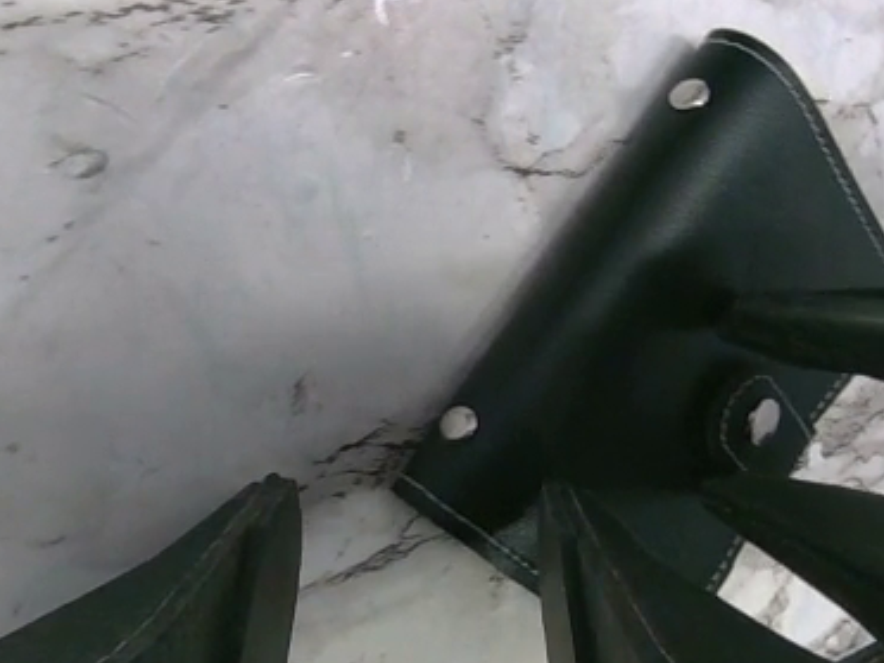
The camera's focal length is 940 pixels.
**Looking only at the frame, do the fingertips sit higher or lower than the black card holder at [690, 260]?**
Lower

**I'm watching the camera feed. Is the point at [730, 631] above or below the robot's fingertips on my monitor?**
Below

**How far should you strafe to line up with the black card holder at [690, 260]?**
Right: 4.9 cm

